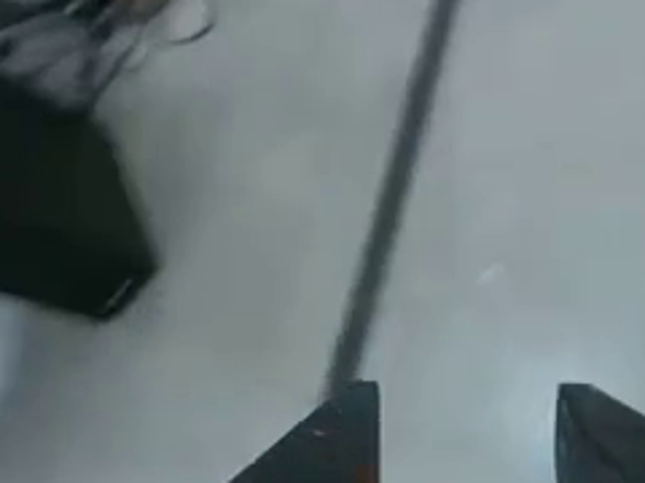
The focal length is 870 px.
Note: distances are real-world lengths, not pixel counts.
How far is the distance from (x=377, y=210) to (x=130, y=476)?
2.942 feet

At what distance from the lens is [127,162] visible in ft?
8.230

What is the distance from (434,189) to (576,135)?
1.017 ft

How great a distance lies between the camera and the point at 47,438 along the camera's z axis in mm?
2380

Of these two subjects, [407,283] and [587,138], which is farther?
[407,283]

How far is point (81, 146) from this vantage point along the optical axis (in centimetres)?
241.1

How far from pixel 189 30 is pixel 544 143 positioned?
1.272 metres

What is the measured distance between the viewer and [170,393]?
82.06 inches

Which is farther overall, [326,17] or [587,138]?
[326,17]

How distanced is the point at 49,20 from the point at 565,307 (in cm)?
222.6

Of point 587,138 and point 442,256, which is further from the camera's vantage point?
point 442,256

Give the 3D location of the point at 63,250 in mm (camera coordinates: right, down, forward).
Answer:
(-598, 24, 2080)

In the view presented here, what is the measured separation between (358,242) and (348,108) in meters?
0.334

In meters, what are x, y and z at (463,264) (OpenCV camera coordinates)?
(0.265, 0.044, 1.608)

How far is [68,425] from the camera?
2.329 meters

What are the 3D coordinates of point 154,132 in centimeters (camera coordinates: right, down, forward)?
(-45.7, -29.8, 246.1)

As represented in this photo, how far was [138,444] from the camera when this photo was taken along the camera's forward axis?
83.25 inches

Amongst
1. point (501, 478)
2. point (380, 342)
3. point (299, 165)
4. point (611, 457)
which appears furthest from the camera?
point (299, 165)

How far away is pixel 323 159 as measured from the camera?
1.955m

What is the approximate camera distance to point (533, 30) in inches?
65.13

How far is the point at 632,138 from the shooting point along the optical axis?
4.712ft

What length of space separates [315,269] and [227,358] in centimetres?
30.6

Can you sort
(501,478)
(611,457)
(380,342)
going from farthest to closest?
(380,342)
(501,478)
(611,457)
